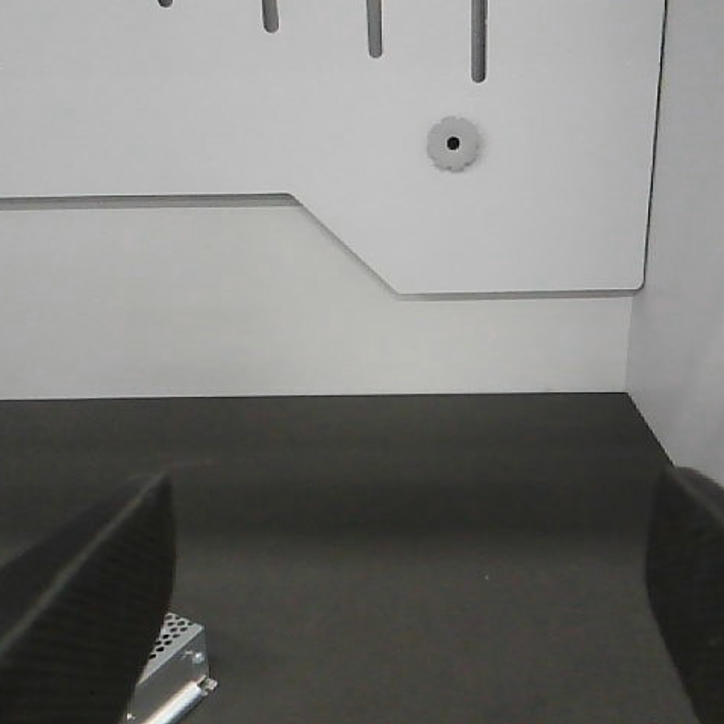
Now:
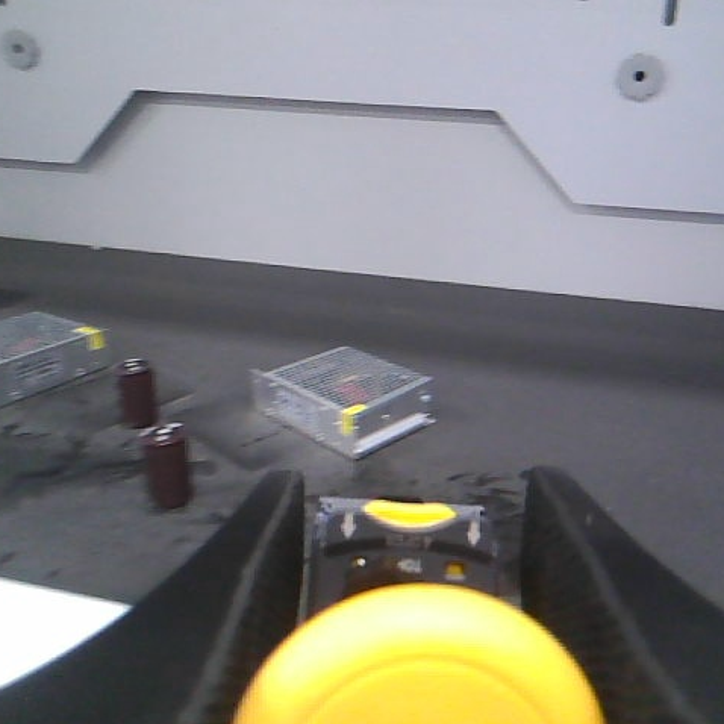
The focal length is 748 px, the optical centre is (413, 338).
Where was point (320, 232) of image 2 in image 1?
[93, 351]
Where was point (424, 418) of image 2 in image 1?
[200, 686]
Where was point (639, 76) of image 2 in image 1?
[453, 143]
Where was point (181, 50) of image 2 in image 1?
out of view
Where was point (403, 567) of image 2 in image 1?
out of view
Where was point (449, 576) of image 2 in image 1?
out of view
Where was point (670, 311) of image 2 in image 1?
[523, 404]
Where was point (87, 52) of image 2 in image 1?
out of view
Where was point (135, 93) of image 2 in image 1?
out of view
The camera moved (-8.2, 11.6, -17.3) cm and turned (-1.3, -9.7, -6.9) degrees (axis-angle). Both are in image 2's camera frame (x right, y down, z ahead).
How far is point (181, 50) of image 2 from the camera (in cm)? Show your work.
Same point in image 1: out of view, so can't triangulate
Depth ~ 103.5 cm
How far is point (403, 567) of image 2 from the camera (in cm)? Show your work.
Same point in image 1: out of view, so can't triangulate
Depth ~ 11.0 cm
